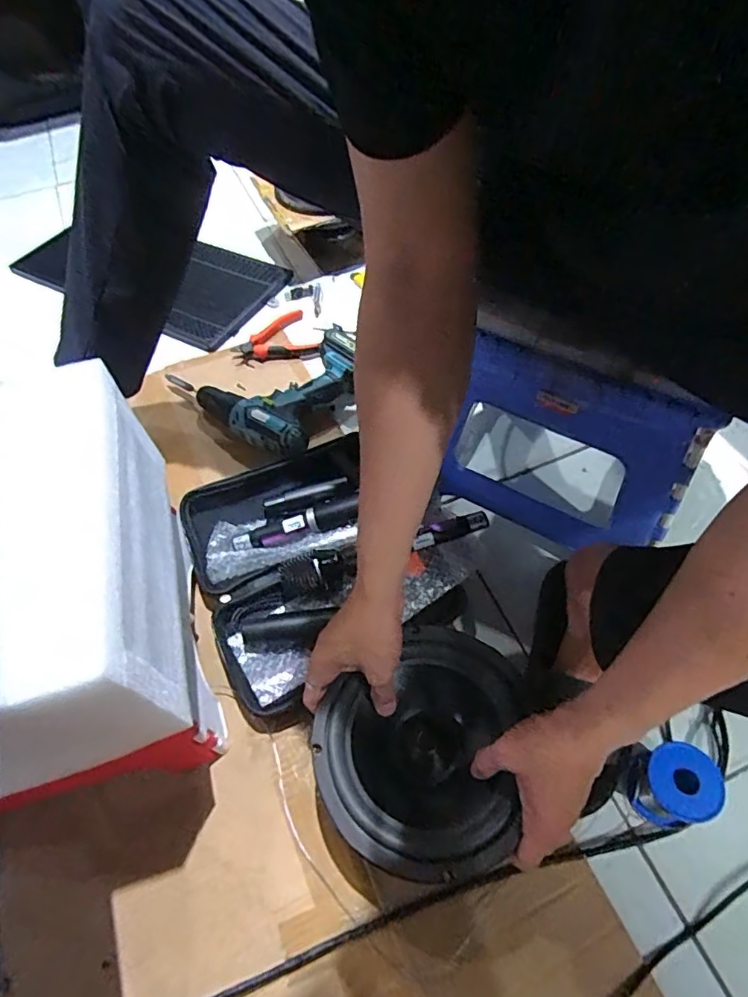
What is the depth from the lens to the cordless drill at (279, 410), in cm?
83.1
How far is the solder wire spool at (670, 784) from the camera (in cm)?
50.6
